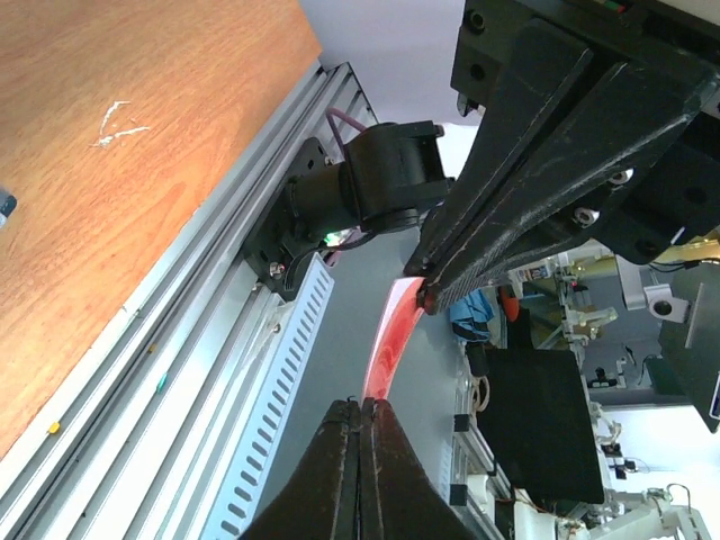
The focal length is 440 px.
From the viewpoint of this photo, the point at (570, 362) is 1.39 meters away.
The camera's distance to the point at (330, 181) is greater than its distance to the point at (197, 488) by 0.11 meters.
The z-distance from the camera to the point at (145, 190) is 0.29 meters.
